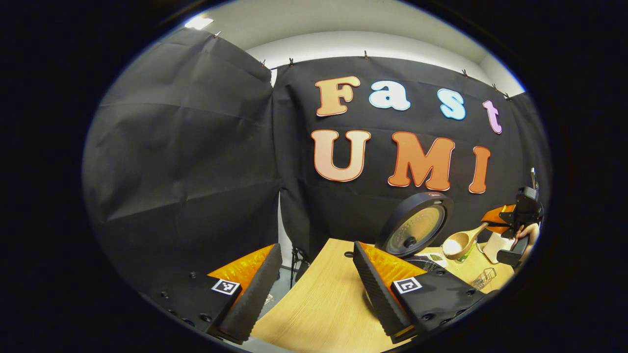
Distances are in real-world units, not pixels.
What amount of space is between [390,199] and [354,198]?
204 mm

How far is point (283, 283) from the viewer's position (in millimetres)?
1213

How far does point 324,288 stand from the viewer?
441 mm

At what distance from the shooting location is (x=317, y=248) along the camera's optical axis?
112.4 cm

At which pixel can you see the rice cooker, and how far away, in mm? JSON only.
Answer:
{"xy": [415, 230], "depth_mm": 352}

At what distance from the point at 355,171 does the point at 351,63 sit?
0.84 metres

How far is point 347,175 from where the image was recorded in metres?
0.85

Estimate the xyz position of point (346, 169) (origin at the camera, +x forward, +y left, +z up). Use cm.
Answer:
(84.9, -17.4, 5.6)

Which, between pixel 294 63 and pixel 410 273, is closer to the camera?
pixel 410 273

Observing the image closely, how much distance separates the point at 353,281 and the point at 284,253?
82.8 centimetres

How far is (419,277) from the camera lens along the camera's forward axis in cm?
6.2

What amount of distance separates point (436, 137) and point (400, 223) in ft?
2.19

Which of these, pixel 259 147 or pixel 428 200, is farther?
pixel 259 147

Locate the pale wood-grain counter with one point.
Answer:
[319,309]

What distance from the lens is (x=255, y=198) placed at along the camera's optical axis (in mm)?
813

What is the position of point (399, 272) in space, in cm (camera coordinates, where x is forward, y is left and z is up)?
(8.1, -6.1, -7.6)

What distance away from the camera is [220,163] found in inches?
23.49

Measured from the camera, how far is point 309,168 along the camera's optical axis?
0.98 meters

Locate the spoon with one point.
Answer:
(459, 242)
